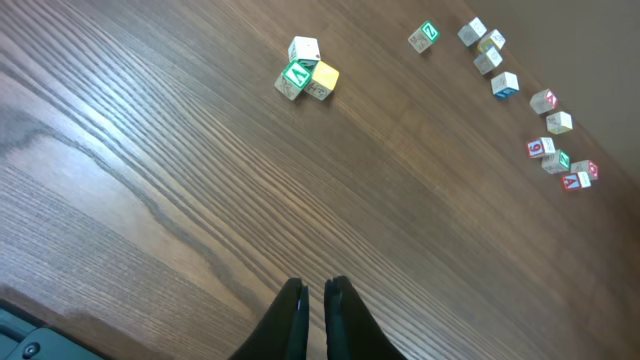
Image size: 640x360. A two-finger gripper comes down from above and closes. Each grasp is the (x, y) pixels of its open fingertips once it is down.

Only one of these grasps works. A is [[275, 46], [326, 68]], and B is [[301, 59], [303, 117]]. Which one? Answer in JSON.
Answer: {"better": "A", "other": "finger_hits_object"}

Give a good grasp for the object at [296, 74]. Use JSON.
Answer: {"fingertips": [[275, 68], [334, 94]]}

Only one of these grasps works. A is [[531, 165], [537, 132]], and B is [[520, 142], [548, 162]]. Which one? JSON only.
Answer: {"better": "A", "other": "blocked"}

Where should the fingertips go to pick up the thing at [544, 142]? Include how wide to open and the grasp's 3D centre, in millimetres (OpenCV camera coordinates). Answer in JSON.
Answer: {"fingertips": [[534, 163], [537, 136]], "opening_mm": 60, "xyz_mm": [387, -56, 579]}

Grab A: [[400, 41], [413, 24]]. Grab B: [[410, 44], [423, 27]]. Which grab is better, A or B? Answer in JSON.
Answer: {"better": "B", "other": "slips"}

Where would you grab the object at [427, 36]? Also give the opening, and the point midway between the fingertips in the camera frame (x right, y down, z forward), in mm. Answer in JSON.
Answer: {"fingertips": [[410, 27], [431, 51]], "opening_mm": 50, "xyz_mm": [161, -227, 519]}

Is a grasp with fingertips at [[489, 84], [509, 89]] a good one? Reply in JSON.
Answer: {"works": true}

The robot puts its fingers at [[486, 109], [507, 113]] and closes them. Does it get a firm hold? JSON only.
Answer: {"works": false, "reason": "misses"}

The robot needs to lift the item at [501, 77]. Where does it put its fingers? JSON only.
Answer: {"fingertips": [[496, 99], [497, 73]]}

